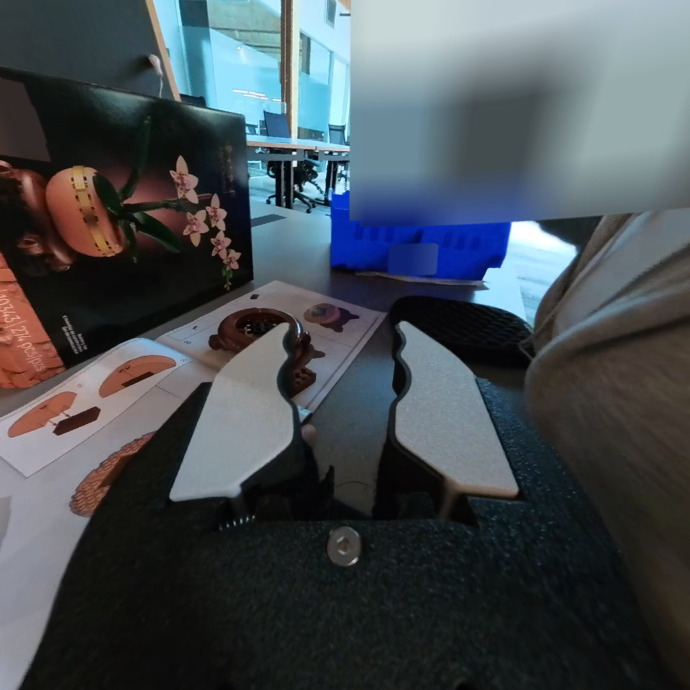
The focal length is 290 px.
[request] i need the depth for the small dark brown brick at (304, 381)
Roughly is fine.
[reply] about 0.25 m
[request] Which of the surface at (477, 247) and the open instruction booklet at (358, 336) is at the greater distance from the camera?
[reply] the surface at (477, 247)
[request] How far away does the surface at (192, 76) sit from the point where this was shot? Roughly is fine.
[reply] about 4.16 m
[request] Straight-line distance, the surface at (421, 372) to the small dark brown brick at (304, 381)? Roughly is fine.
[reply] about 0.17 m
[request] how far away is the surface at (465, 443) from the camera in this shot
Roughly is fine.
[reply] about 0.07 m
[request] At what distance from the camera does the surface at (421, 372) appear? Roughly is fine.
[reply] about 0.10 m
